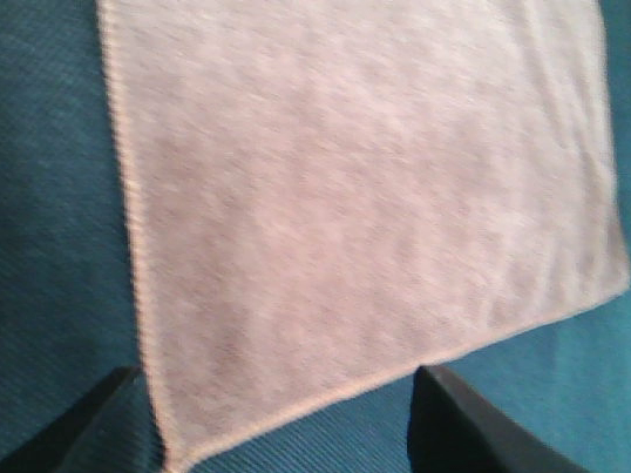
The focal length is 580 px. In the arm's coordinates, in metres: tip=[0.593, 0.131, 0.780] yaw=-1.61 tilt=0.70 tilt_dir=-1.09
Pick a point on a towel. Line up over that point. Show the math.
Towel: at (374, 201)
Going straight down, the gripper lands at: (168, 363)
Offset right in the picture ≈ 0.088 m
Offset up in the picture ≈ 0.049 m
Picture right, in the arm's axes = (cos(yaw), sin(yaw)) = (cos(-1.61), sin(-1.61)) = (-0.039, -0.999)
Picture up, in the arm's axes = (-sin(yaw), cos(yaw)) = (0.999, -0.039)
Move = offset right × picture right + offset up × picture up = 0.088 × (-0.039, -0.999) + 0.049 × (0.999, -0.039) = (0.046, -0.090) m
New position = tip + move = (0.593, 0.131) + (0.046, -0.090) = (0.639, 0.041) m
Distance to move = √(0.046² + (-0.090)²) = 0.101 m
Lined up before the move (within 0.02 m)? 0.101 ≥ 0.02, so no
